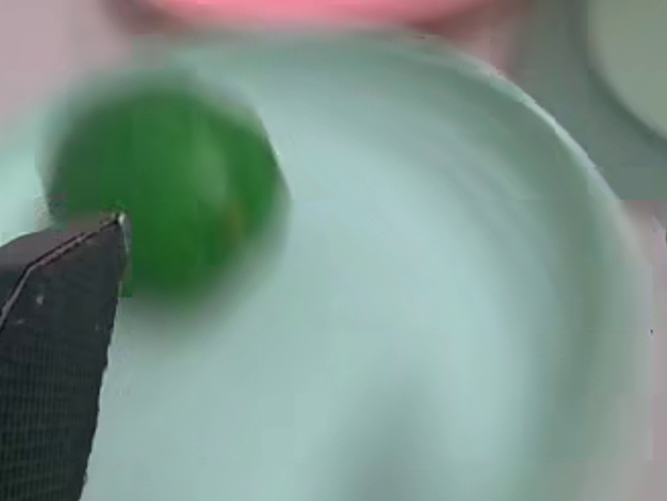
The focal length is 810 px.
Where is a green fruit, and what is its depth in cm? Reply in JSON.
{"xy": [161, 151], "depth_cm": 18.7}
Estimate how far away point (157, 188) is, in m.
0.186
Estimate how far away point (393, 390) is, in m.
0.176
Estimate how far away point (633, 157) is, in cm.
21.5
